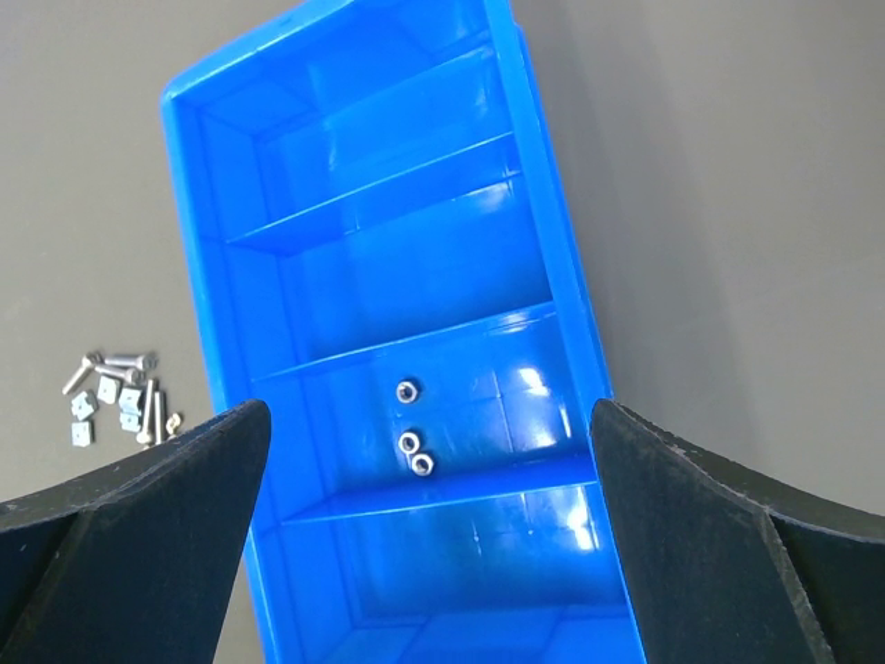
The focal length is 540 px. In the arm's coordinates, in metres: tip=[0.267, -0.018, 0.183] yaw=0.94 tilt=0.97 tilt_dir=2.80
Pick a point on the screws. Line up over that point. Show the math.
Screws: pixel (123, 372)
Where the gripper would land: (546, 384)
Offset right in the image: about -0.333 m
Offset up in the image: about 0.000 m
Image right, in the arm's axes = (cos(yaw), sin(yaw)) = (cos(0.94), sin(0.94)) = (0.590, 0.808)
Image up, in the arm's axes = (-sin(yaw), cos(yaw)) = (-0.808, 0.590)
Move = offset right * image right + offset up * image up = -0.333 * (0.590, 0.808) + 0.000 * (-0.808, 0.590) = (-0.196, -0.269) m
New position = tip + move = (0.267, -0.018) + (-0.196, -0.269) = (0.071, -0.287) m
Length of the move = sqrt((-0.196)^2 + (-0.269)^2) = 0.333 m
Lined up before the move (within 0.02 m)? 0.333 >= 0.02, so no
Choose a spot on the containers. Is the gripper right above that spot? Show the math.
Containers: pixel (387, 277)
Where the gripper would land: (546, 384)
Offset right in the image: about -0.099 m
Offset up in the image: about 0.064 m
Image right, in the arm's axes = (cos(yaw), sin(yaw)) = (cos(0.94), sin(0.94)) = (0.590, 0.808)
Image up, in the arm's axes = (-sin(yaw), cos(yaw)) = (-0.808, 0.590)
Move = offset right * image right + offset up * image up = -0.099 * (0.590, 0.808) + 0.064 * (-0.808, 0.590) = (-0.110, -0.042) m
New position = tip + move = (0.267, -0.018) + (-0.110, -0.042) = (0.157, -0.060) m
Length of the move = sqrt((-0.110)^2 + (-0.042)^2) = 0.118 m
Lined up (within 0.02 m)? 0.118 >= 0.02, so no
